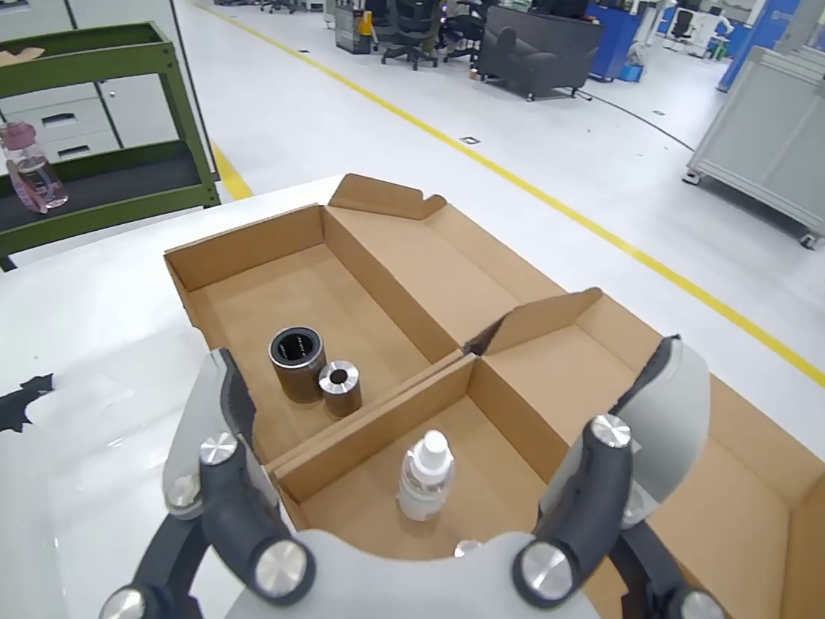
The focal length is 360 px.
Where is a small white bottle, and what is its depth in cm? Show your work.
Location: (426, 475)
Edge pixels: (400, 468), (451, 483)
Size in pixels = √((451 - 400)² + (483 - 468)²) = 53 px
True size ≈ 3.7 cm
Depth = focal length × true size / size in pixels = 360 × 3.7 / 53 = 25.1 cm
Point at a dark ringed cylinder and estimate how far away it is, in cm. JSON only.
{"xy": [297, 363], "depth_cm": 32.8}
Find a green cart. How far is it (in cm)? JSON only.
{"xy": [116, 173], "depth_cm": 97.5}
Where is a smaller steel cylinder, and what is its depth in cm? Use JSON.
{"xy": [340, 387], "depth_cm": 33.7}
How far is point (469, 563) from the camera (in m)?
0.058
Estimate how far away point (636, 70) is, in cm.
343.2
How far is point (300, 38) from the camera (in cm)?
377.4
